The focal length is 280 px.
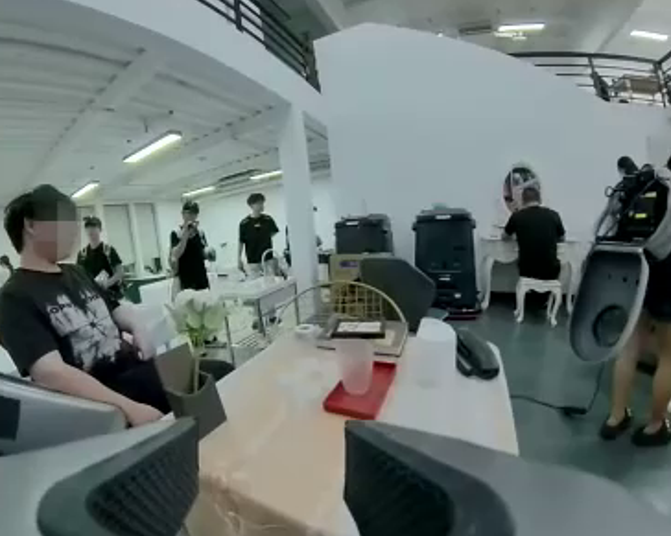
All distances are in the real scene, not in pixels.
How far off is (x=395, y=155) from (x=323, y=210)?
1.503m

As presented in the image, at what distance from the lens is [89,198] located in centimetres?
380.2

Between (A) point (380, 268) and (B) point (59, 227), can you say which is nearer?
(B) point (59, 227)

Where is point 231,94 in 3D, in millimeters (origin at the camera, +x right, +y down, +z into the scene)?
(-1054, -1929, 2636)

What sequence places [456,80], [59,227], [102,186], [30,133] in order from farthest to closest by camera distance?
[102,186]
[456,80]
[30,133]
[59,227]

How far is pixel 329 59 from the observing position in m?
3.330

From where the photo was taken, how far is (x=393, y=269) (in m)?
1.427

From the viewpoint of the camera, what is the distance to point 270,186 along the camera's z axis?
4769 mm

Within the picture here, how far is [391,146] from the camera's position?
3300mm

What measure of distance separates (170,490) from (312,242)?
2927 millimetres

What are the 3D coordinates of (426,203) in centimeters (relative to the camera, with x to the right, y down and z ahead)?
(107.8, -74.8, 327.0)

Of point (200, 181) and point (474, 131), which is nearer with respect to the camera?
point (474, 131)

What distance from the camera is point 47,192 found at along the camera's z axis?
0.565 metres

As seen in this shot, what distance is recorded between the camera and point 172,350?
436 millimetres

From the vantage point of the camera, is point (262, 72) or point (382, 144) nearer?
point (262, 72)

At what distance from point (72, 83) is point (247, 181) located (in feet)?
10.929

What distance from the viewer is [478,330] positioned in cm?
245.4

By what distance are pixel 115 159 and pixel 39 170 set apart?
1.167 m

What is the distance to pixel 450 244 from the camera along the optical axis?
2.694 m

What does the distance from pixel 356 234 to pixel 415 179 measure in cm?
107.7

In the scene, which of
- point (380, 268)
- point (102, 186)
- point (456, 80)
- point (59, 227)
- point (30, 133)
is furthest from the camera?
point (102, 186)

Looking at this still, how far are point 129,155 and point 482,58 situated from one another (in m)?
4.476

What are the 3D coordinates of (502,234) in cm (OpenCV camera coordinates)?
(174.4, -34.8, 281.4)
